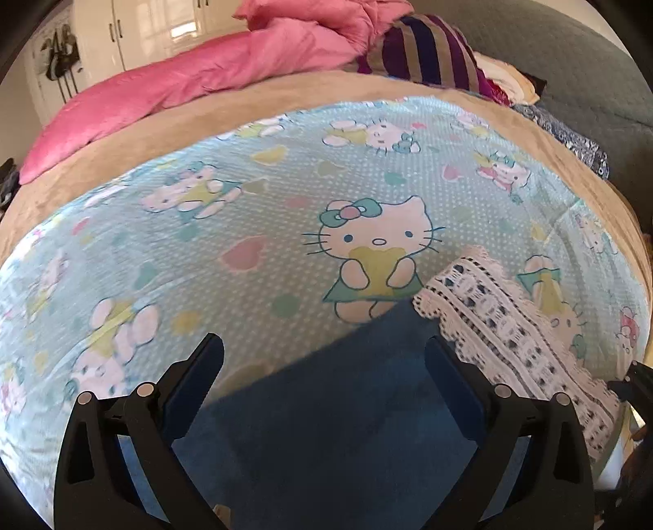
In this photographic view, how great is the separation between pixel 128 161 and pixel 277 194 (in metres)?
0.317

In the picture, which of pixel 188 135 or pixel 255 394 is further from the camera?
pixel 188 135

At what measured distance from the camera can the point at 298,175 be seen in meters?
0.231

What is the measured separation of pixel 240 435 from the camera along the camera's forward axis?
0.348 ft

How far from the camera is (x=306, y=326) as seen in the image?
14.7cm

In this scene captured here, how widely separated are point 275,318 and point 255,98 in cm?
46.9

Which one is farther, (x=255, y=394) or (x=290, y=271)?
(x=290, y=271)

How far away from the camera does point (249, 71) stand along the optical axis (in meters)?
0.450

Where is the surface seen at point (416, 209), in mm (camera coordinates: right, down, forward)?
(79, -50, 202)

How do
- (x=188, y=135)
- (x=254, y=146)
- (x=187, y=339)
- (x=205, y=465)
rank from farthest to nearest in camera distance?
(x=188, y=135) > (x=254, y=146) > (x=187, y=339) > (x=205, y=465)

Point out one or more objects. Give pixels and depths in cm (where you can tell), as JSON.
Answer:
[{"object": "grey headboard", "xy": [571, 61]}, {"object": "blue cloth", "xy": [347, 416], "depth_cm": 11.2}, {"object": "pink duvet", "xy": [184, 86], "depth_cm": 43.4}, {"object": "lace hem", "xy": [510, 338]}, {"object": "striped pillow", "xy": [429, 53]}, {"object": "tan blanket", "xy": [123, 159], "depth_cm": 30.5}]

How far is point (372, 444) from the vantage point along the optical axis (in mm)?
103

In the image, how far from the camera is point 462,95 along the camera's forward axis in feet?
1.560

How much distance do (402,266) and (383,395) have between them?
9.0cm

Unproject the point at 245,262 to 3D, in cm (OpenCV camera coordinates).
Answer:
(-5.6, -0.4, 17.4)

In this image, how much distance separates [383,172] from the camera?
0.763 feet

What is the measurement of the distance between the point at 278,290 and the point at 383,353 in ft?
0.255

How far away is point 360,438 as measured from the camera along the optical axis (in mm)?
106
